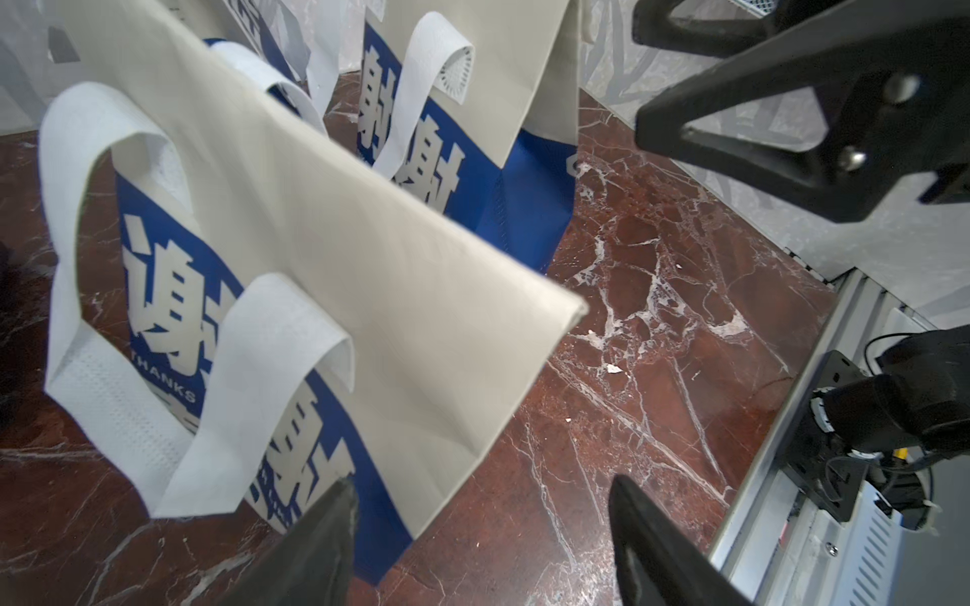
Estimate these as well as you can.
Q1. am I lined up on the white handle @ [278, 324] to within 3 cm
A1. No.

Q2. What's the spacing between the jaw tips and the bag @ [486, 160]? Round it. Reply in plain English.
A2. I'd put it at 15 cm.

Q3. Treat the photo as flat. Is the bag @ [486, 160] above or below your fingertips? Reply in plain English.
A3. The bag @ [486, 160] appears above the fingertips in the photo.

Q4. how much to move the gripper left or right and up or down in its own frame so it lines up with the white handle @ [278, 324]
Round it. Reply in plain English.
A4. Shift 6 cm left and 4 cm up.

